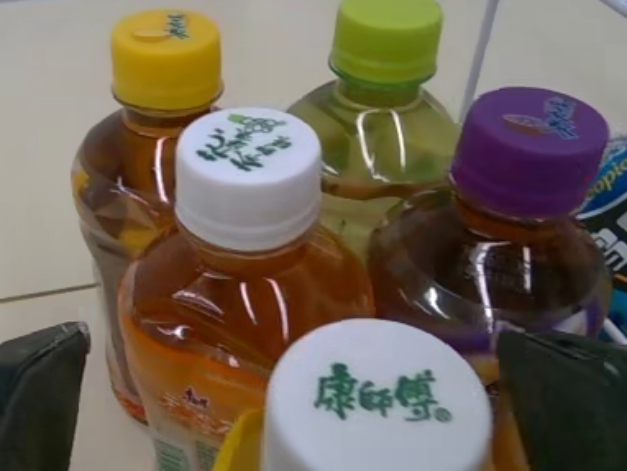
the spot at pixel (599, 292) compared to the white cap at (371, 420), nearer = white cap at (371, 420)
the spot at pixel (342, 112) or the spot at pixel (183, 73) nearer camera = spot at pixel (183, 73)
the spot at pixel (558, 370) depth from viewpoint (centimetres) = 9
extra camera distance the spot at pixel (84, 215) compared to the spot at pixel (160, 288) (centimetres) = 4
